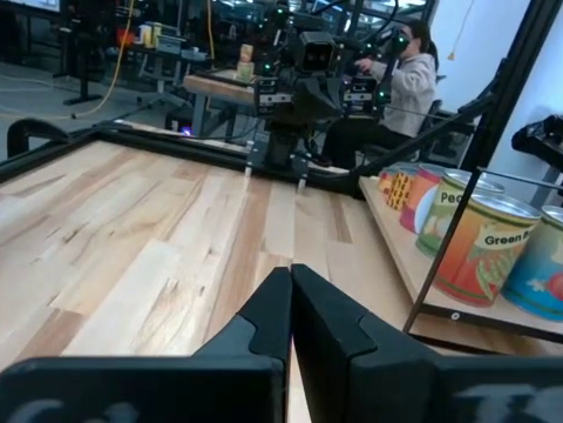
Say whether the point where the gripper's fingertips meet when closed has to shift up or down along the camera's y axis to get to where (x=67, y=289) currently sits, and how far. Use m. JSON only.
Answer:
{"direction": "down", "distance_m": 0.052}

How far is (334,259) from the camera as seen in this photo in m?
0.512

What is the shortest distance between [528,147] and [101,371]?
0.824m

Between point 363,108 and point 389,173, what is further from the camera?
point 389,173

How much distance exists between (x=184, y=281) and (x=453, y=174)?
0.336 m

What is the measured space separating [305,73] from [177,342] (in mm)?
424

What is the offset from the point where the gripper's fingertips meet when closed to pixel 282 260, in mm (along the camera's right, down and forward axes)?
(-2, 41, 368)

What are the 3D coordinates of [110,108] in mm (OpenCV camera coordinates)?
(-1823, -1096, 3927)

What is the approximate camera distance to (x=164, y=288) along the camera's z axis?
1.224ft

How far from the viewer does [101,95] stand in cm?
424.3

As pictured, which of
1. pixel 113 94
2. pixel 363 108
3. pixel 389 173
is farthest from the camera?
pixel 113 94

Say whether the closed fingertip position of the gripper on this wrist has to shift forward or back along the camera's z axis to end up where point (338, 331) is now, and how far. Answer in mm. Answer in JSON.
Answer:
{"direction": "back", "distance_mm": 42}

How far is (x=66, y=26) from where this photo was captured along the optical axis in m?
3.796

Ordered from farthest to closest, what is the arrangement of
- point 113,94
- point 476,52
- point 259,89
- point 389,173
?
point 113,94 → point 476,52 → point 389,173 → point 259,89

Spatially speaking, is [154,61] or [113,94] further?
[113,94]

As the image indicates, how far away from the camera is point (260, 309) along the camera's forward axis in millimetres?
76

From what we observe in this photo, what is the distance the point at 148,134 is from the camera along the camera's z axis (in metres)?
0.803

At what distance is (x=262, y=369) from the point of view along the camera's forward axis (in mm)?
35

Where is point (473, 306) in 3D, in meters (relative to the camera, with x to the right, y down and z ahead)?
(0.191, 0.095, 0.392)

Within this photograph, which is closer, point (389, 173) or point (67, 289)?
point (67, 289)

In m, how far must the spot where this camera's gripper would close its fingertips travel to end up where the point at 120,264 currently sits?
0.334

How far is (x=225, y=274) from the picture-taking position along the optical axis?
0.422 metres

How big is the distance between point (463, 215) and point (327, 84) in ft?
0.920

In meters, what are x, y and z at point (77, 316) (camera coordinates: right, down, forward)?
(-0.174, 0.090, 0.310)

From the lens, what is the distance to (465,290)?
15.36 inches

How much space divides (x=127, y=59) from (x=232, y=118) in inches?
75.15

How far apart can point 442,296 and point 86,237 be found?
1.289 feet
